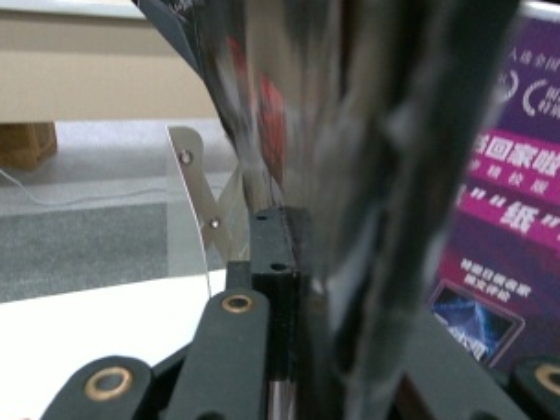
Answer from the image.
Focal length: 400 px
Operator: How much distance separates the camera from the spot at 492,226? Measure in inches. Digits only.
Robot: 8
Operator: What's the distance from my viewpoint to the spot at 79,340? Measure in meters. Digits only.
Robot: 0.30
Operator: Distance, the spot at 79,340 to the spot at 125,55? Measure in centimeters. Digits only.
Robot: 118
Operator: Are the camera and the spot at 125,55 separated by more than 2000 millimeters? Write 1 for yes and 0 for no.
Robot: 0
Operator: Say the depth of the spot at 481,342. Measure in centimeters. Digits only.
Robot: 21
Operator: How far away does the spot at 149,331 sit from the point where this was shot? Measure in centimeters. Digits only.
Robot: 32
